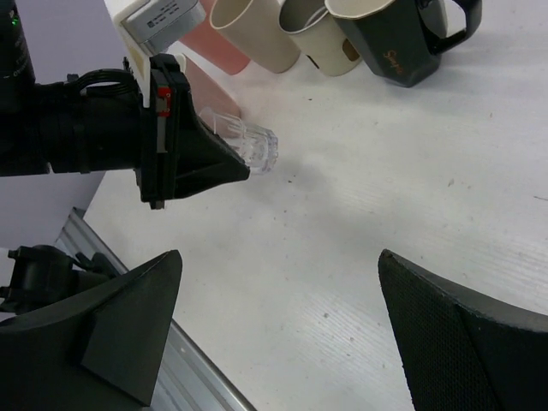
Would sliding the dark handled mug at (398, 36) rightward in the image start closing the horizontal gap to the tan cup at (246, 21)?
no
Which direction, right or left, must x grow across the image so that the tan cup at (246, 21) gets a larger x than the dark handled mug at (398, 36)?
left
